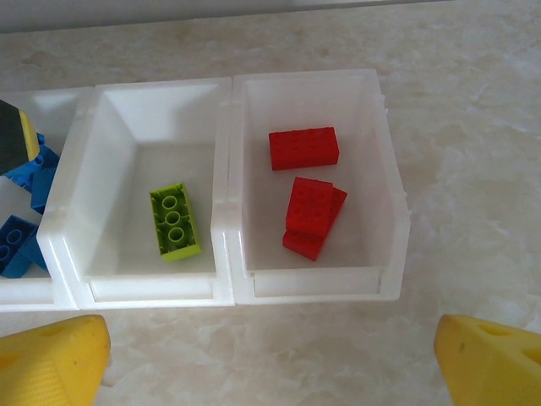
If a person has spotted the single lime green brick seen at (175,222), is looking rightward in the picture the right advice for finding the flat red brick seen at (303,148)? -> yes
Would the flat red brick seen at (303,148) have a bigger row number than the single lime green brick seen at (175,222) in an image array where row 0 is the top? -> no
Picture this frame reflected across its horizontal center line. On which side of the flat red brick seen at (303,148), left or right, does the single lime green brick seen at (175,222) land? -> left
